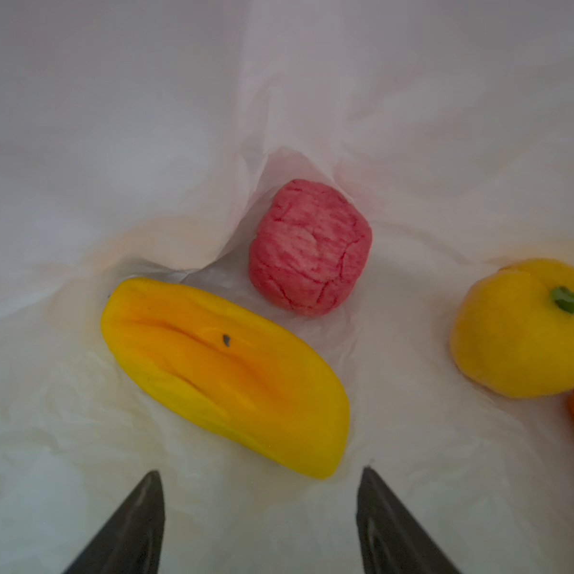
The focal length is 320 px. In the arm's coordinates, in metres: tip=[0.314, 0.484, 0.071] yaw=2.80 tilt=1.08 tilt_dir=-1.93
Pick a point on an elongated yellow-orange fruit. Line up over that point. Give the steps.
Elongated yellow-orange fruit: at (223, 373)
Going straight down, the gripper lands at: (257, 503)
Gap right in the image ≈ -0.016 m
Gap up in the image ≈ 0.045 m
Image right, in the arm's axes = (cos(yaw), sin(yaw)) = (cos(2.80), sin(2.80)) = (-0.942, 0.335)
Image up, in the arm's axes = (-sin(yaw), cos(yaw)) = (-0.335, -0.942)
Move = gap right × image right + gap up × image up = -0.016 × (-0.942, 0.335) + 0.045 × (-0.335, -0.942) = (0.000, -0.048) m
Target = tip + move = (0.314, 0.484) + (0.000, -0.048) = (0.314, 0.436) m
Distance to move = √(0.000² + (-0.048)²) = 0.048 m
Already lined up (within 0.02 m)? 0.048 ≥ 0.02, so no
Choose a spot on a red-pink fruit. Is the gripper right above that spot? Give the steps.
Red-pink fruit: at (309, 249)
Going straight down, the gripper lands at: (257, 503)
Gap right in the image ≈ 0.024 m
Gap up in the image ≈ 0.098 m
Image right, in the arm's axes = (cos(yaw), sin(yaw)) = (cos(2.80), sin(2.80)) = (-0.942, 0.335)
Image up, in the arm's axes = (-sin(yaw), cos(yaw)) = (-0.335, -0.942)
Move = gap right × image right + gap up × image up = 0.024 × (-0.942, 0.335) + 0.098 × (-0.335, -0.942) = (-0.055, -0.084) m
Target = tip + move = (0.314, 0.484) + (-0.055, -0.084) = (0.259, 0.400) m
Distance to move = √((-0.055)² + (-0.084)²) = 0.100 m
Lined up (within 0.02 m)? 0.100 ≥ 0.02, so no
